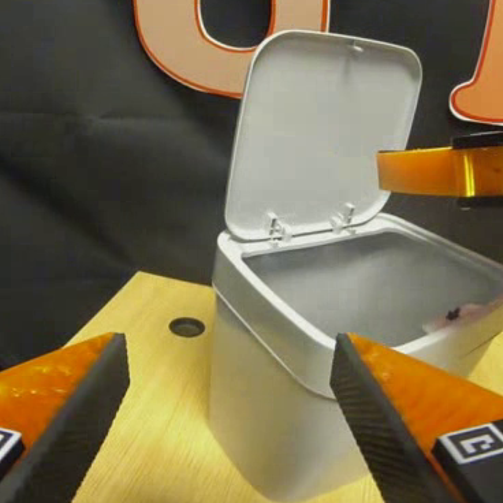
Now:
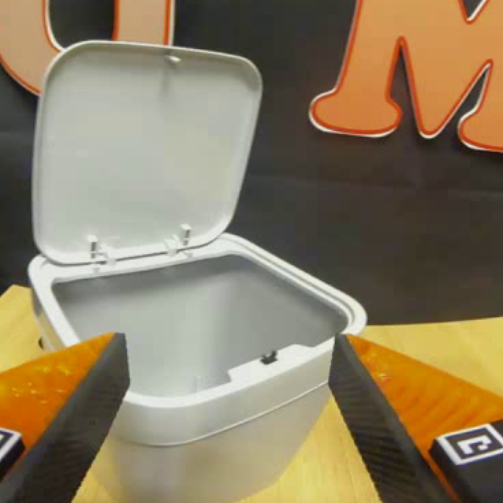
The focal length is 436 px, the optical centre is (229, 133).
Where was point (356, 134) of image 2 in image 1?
[490, 123]
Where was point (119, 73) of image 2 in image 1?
[311, 60]
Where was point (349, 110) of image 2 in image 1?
[484, 99]
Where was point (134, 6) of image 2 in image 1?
[291, 1]
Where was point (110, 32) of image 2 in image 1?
[270, 25]
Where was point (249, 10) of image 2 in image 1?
[395, 6]
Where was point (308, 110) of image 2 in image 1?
[448, 99]
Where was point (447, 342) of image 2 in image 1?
out of view
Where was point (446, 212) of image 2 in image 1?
out of view
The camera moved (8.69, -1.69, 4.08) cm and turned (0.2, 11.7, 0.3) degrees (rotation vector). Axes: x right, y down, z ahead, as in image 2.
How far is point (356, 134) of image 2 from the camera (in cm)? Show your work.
Match in image 1: (490, 123)
Lens distortion: too large to triangulate
Depth ≈ 58.5 cm
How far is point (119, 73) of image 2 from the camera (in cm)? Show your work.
Match in image 1: (311, 60)
Lens distortion: too large to triangulate
Depth ≈ 35.5 cm
